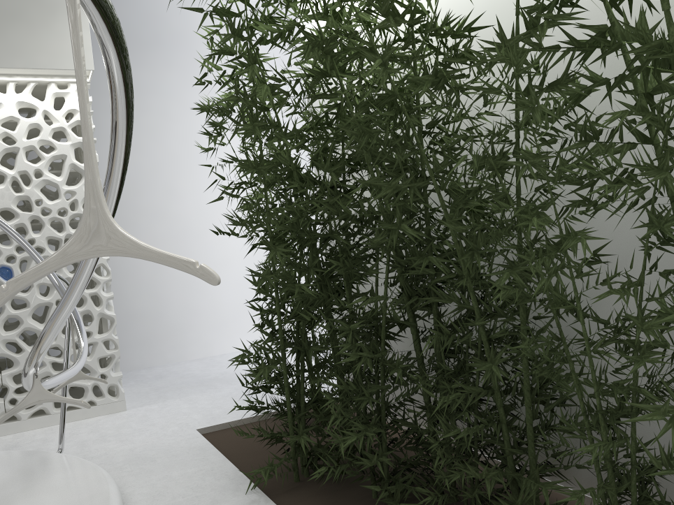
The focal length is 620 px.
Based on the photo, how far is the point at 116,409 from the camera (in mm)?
5811

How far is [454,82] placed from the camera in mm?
2530

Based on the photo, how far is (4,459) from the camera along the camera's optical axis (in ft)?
13.7

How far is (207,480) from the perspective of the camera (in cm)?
380

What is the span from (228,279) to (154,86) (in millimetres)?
2794

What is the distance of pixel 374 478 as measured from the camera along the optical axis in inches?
134

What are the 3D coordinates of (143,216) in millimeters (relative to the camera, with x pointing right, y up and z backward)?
(-2556, 481, -8174)

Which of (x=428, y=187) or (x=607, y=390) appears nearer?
(x=607, y=390)

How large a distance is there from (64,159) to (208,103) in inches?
77.0

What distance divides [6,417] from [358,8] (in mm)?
2732

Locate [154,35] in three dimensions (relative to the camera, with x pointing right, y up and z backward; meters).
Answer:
(-2.46, 2.92, -8.31)

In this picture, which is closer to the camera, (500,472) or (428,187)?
(500,472)

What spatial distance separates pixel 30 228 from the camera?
556 cm

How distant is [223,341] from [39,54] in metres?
4.55

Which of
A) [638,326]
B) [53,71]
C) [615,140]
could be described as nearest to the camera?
[638,326]

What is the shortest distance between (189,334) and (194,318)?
0.22 m

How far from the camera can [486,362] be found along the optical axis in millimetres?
2638

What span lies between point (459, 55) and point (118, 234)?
6.18ft

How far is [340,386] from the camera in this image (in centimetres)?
320

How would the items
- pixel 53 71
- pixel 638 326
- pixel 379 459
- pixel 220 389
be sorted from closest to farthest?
pixel 638 326 < pixel 379 459 < pixel 53 71 < pixel 220 389

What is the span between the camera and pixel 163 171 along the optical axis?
831cm

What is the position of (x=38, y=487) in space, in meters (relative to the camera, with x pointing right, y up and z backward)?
(-1.71, -1.35, -3.55)
